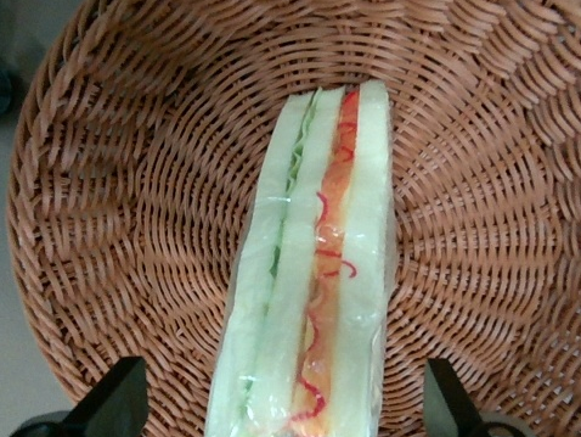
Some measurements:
real distance the sandwich seen at [309, 306] to pixel [317, 208] (millimeters): 36
camera-to-sandwich seen at [309, 306] distance (millimeters): 152
pixel [116, 240] observed depth (millimeters): 258
pixel [198, 188] distance from viewpoint (millimeters): 247
distance camera to pixel [91, 124] (millimeters): 224
nearest to cam (pixel [402, 242]|pixel [317, 208]): pixel [317, 208]
depth of pixel [344, 331] (millimeters): 149
pixel [74, 225] depth estimate (millimeters): 240
